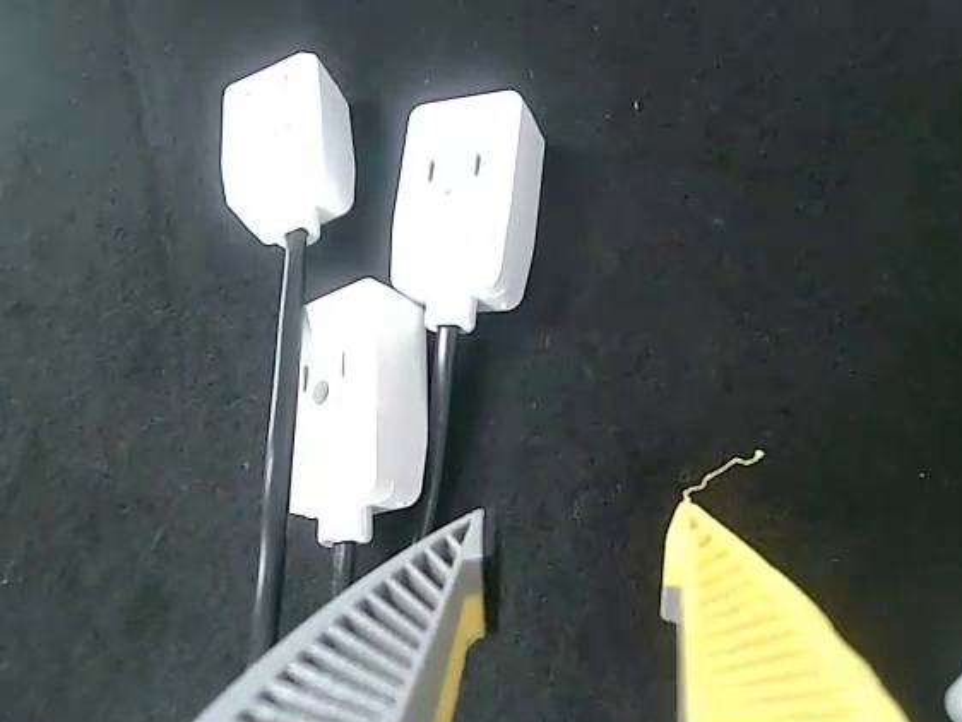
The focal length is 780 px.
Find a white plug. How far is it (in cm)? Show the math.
Location: (473, 149)
Edges: (454, 324), (477, 96)
Size in the image = sqrt((477 - 454)^2 + (324 - 96)^2) = 229 px
Real size: about 5.4 cm
Depth = focal length * real size / size in the image = 780 * 5.4 / 229 = 18.4 cm
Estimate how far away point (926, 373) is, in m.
0.151
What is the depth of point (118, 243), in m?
0.229
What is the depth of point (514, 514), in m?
0.167
